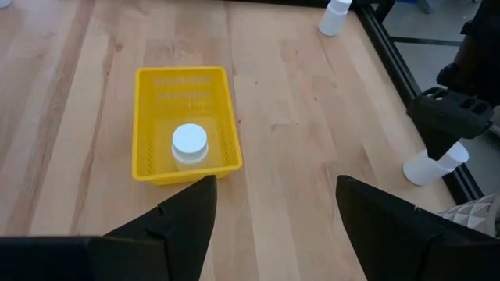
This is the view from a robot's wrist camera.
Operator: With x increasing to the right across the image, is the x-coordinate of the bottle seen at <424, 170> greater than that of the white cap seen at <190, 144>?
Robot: yes
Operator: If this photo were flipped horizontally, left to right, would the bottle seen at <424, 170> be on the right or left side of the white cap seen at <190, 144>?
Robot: left
